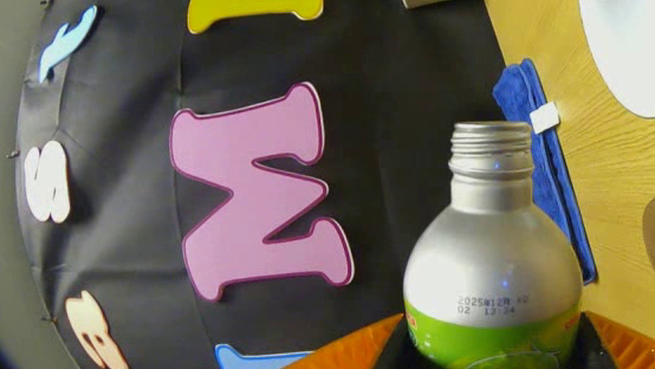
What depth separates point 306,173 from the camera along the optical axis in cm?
61.0

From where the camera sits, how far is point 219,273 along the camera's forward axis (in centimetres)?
60.5

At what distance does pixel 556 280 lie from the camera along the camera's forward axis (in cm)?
8.4

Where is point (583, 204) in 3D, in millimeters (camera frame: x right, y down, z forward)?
(268, 30, 341)

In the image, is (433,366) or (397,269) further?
(397,269)

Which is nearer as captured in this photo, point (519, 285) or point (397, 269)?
point (519, 285)

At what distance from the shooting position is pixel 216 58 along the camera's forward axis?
0.701 metres

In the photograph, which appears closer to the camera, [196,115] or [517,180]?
[517,180]

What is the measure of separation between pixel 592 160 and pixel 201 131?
2.014 feet

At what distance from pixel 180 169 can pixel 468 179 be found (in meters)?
0.653

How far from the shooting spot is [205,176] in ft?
2.121

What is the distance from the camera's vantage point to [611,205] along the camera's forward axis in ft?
0.844

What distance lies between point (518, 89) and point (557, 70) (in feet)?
0.477

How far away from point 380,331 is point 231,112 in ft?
1.982

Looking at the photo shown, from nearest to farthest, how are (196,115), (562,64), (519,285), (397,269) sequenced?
(519,285) < (562,64) < (397,269) < (196,115)

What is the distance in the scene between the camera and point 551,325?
82 mm

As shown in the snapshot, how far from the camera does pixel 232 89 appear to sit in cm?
67.8

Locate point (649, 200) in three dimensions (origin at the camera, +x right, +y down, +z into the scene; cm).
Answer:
(20.4, 1.8, 18.3)

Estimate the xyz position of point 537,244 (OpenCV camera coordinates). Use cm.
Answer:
(5.3, 1.9, 8.7)

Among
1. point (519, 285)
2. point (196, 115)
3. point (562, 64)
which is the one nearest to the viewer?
point (519, 285)

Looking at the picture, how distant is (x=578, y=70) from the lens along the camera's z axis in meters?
0.256

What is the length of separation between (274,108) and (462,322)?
0.598 m

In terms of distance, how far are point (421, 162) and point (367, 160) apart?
0.280 feet
